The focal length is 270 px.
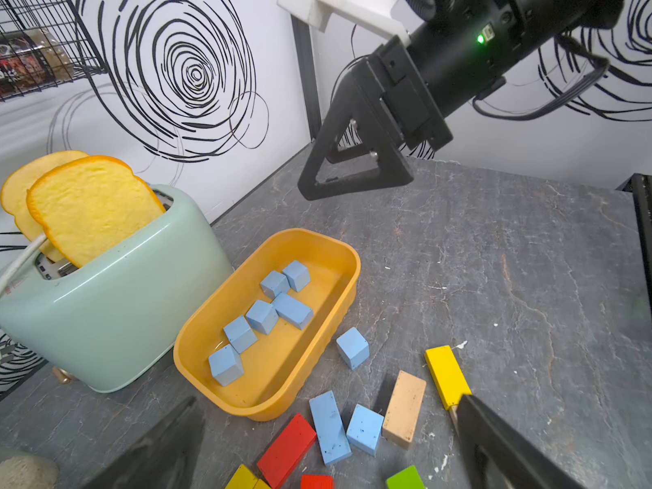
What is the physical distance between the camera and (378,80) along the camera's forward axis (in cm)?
14.9

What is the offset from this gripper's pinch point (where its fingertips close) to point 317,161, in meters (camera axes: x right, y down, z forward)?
(-0.007, -0.104, 0.092)

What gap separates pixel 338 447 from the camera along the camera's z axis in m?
0.276

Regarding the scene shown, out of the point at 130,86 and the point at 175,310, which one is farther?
the point at 130,86

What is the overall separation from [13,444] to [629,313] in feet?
2.577

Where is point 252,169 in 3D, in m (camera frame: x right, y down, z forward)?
(-0.186, -0.178, 0.700)

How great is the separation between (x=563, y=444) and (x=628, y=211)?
41.0 centimetres

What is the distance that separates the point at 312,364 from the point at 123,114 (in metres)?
0.482

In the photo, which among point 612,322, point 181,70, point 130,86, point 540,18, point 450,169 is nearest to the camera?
point 540,18

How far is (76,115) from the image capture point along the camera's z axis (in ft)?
1.353

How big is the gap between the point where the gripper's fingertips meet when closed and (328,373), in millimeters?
269

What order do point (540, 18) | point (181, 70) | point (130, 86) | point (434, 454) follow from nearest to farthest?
point (540, 18) < point (434, 454) < point (130, 86) < point (181, 70)

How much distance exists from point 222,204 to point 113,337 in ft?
1.259

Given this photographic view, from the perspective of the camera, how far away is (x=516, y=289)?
386 millimetres

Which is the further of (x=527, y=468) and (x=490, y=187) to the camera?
(x=490, y=187)

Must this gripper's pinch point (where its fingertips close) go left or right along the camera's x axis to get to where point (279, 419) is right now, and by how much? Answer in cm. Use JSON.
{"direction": "left", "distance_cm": 5.5}

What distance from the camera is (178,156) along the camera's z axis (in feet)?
1.796

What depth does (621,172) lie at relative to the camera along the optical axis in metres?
0.519

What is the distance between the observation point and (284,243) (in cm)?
45.4

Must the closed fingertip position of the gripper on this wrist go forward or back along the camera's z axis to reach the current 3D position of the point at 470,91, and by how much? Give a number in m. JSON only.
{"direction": "forward", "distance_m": 0.078}

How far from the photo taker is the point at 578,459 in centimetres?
25.3

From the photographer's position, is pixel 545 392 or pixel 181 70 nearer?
pixel 545 392

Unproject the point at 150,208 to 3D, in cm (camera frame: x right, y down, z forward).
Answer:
(-22.0, -4.3, 34.4)

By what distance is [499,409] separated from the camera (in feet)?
0.952

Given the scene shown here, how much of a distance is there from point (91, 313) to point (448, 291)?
0.443m

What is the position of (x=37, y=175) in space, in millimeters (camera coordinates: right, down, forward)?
(-308, -69, 295)

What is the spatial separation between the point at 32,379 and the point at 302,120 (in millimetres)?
753
